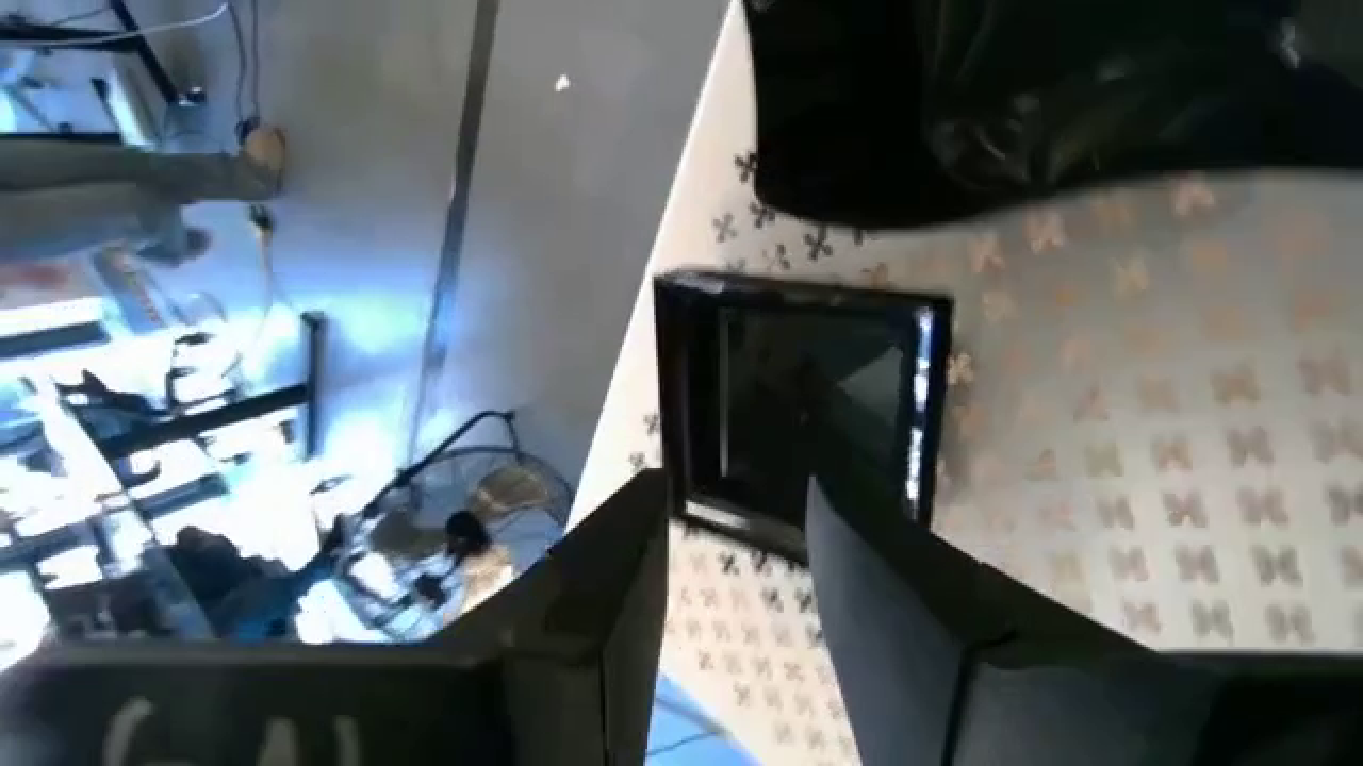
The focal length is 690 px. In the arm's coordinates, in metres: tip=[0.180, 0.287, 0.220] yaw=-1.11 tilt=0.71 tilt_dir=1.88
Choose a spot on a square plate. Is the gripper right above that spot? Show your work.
Square plate: at (808, 411)
Where the gripper would land: (882, 436)
Error right in the picture ≈ -0.017 m
Error up in the picture ≈ 0.003 m
Picture right, in the arm's axes = (cos(yaw), sin(yaw)) = (cos(-1.11), sin(-1.11)) = (0.445, -0.896)
Picture up, in the arm's axes = (-sin(yaw), cos(yaw)) = (0.896, 0.445)
Move = error right · picture right + error up · picture up = -0.017 · (0.445, -0.896) + 0.003 · (0.896, 0.445) = (-0.005, 0.017) m
Goal = tip + move = (0.180, 0.287) + (-0.005, 0.017) = (0.175, 0.304) m
Length of the move = √((-0.005)² + 0.017²) = 0.018 m
Lined up (within 0.02 m)? 0.018 < 0.02, so yes
